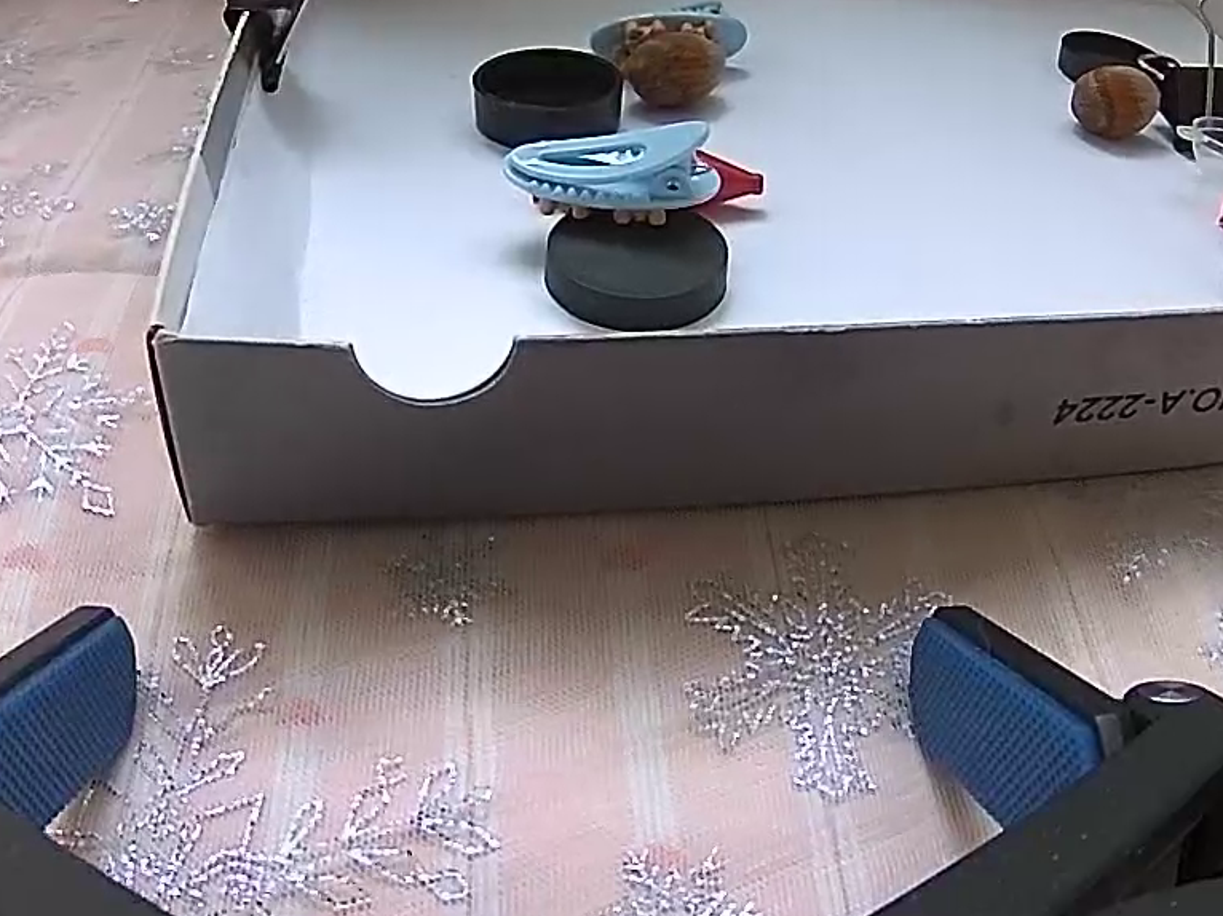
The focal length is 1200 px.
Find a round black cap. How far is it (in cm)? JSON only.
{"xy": [621, 278], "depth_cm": 21.0}
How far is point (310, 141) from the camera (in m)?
0.262
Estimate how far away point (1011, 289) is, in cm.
22.1
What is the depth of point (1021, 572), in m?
0.165
